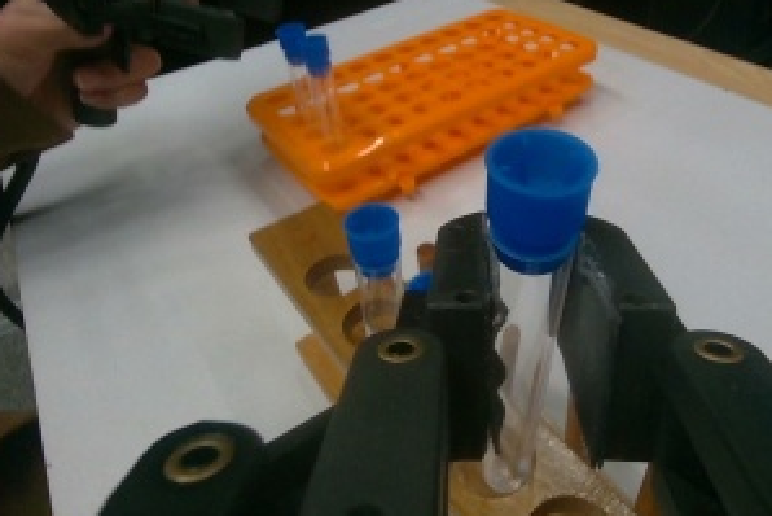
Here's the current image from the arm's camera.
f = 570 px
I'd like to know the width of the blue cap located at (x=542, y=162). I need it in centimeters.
1.3 cm

